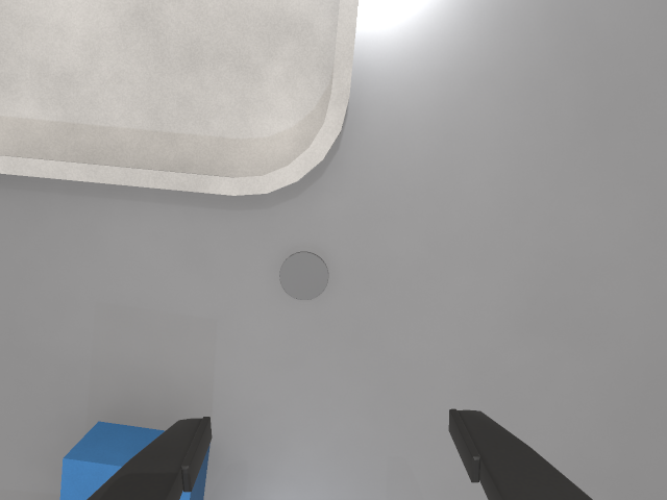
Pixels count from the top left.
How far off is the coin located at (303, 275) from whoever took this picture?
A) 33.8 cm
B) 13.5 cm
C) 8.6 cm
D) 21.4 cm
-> D
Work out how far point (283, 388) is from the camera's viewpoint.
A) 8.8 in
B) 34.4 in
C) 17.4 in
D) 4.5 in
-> A
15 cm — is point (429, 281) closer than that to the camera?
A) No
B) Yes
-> A
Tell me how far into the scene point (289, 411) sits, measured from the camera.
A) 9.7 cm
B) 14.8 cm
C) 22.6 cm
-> C
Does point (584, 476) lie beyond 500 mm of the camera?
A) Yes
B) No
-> B
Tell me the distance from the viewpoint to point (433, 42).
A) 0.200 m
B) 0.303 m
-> A
